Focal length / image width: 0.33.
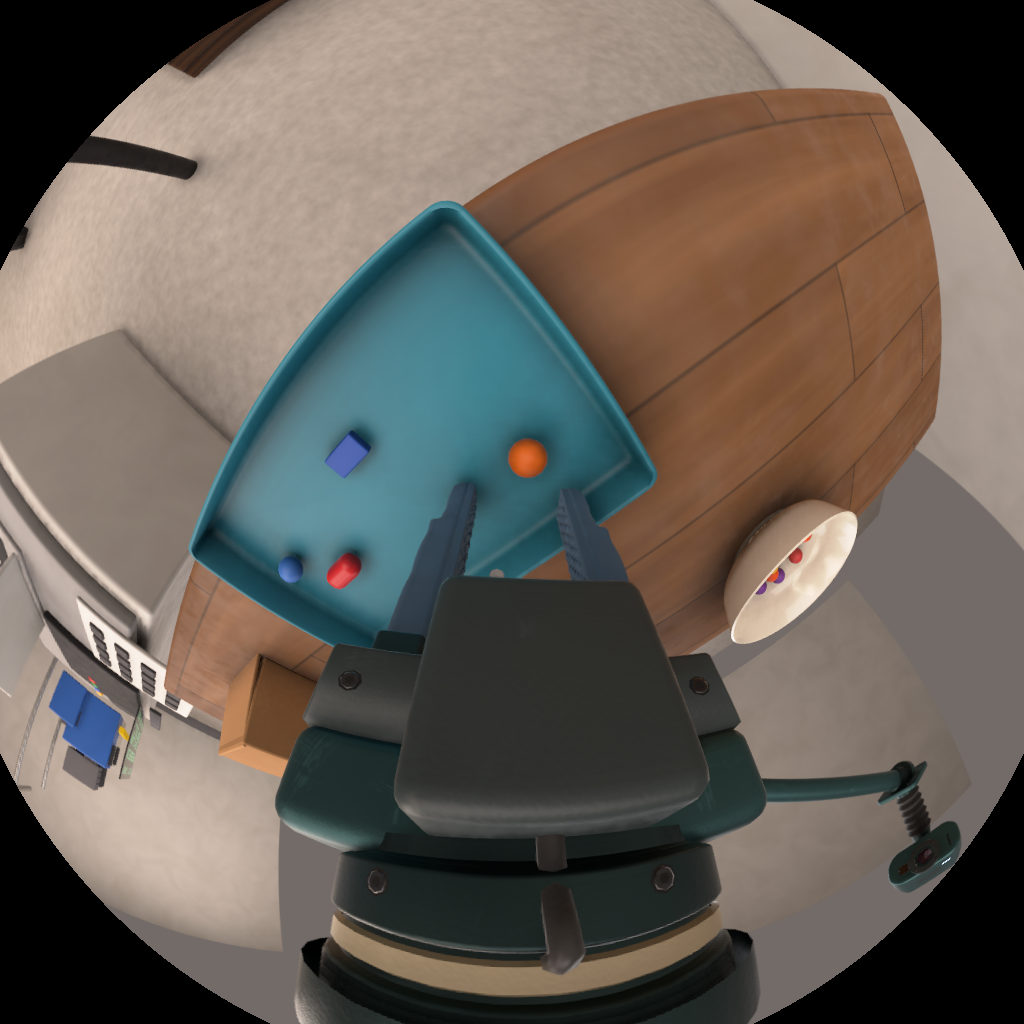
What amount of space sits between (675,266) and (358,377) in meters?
0.152

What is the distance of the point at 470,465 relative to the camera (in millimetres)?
161

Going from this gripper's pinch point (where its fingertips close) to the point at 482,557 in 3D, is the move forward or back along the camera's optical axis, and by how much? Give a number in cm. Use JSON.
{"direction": "forward", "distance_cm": 2.8}

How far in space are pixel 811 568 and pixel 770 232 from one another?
29.6cm

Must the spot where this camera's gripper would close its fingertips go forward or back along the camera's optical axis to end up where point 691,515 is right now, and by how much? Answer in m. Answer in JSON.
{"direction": "forward", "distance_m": 0.039}

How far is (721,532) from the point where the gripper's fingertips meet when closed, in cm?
16.6

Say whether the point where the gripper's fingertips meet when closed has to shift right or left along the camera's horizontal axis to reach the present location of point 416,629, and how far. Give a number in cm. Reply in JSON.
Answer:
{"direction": "left", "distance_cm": 2.6}

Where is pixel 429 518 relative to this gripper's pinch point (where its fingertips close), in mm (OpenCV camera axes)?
(-46, 9, 6)

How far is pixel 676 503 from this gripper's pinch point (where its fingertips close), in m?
0.106

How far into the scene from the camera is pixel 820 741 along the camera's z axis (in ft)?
5.778

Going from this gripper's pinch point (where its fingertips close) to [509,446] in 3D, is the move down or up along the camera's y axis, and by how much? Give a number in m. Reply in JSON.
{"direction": "up", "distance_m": 0.025}

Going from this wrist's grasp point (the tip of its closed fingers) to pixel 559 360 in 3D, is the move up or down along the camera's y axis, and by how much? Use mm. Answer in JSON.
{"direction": "up", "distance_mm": 60}

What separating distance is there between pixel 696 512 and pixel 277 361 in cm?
107.6

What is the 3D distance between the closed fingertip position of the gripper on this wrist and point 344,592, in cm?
12.8

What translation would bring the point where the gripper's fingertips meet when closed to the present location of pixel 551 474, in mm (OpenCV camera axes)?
(17, -13, 2)

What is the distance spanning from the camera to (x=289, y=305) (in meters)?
0.681

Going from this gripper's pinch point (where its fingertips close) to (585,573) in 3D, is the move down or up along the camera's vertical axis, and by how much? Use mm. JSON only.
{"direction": "down", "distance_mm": 25}

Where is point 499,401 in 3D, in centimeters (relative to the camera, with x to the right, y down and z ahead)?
(-0.5, -4.8, 14.4)

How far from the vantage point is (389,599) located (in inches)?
8.14

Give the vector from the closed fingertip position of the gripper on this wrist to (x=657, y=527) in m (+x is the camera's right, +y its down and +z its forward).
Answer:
(0.092, 0.016, 0.040)
